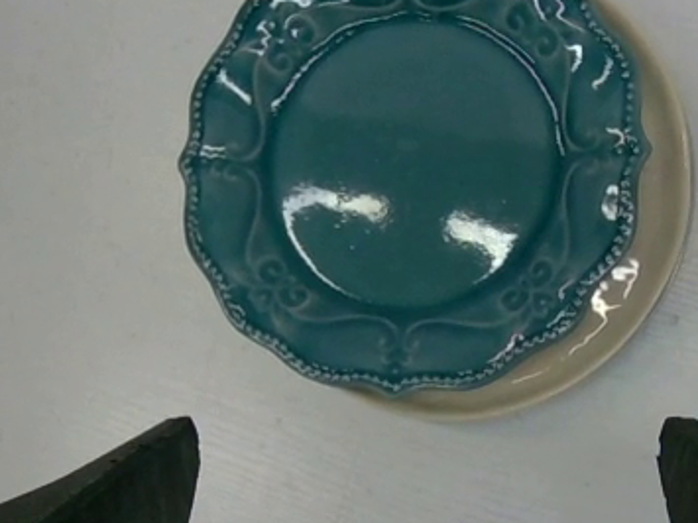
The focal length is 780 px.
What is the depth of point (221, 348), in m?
0.400
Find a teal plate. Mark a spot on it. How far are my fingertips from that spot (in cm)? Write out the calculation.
Where the fingertips would meet: pixel (423, 439), depth: about 14.9 cm
Teal plate: pixel (413, 156), depth: about 34.0 cm
Ahead = object depth - fingertip depth = 34.0 - 14.9 = 19.1 cm
Right of the fingertips: about -0.7 cm
Down from the fingertips: about -9.4 cm
Total distance = sqrt(ahead^2 + right^2 + down^2) = sqrt(19.1^2 + (-0.7)^2 + (-9.4)^2) = 21.3 cm
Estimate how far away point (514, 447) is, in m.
0.364
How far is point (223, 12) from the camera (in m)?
0.410
